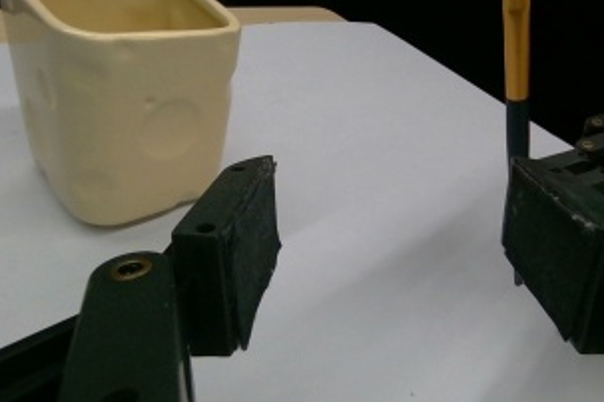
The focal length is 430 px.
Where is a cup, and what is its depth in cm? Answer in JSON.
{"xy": [122, 36], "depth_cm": 16.4}
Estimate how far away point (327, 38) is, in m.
0.527
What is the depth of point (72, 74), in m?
0.165
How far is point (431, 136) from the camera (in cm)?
42.2
